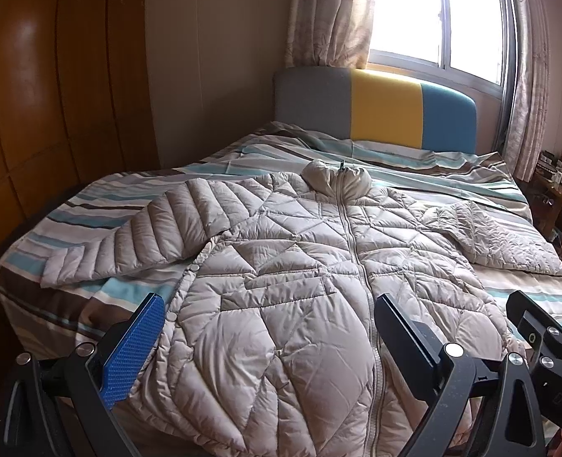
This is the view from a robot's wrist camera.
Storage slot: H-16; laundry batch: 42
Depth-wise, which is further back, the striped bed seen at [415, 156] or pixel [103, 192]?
striped bed seen at [415, 156]
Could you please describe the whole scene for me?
A pale quilted jacket with a front zip is laid out on a bed with its sleeves spread to the sides. The bed has striped covers and a padded headboard, with a curtained window behind it. Black gripper parts reach in from the lower left and right of the view.
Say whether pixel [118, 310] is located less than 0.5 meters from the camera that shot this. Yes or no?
Yes
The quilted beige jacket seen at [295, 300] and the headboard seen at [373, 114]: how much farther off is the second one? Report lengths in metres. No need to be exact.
0.77
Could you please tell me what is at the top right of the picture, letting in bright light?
It is a window.
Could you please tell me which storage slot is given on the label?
Slot H-16.
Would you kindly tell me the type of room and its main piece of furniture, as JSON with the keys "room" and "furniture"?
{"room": "bedroom", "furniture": "bed"}
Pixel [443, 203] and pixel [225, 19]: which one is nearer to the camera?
pixel [443, 203]
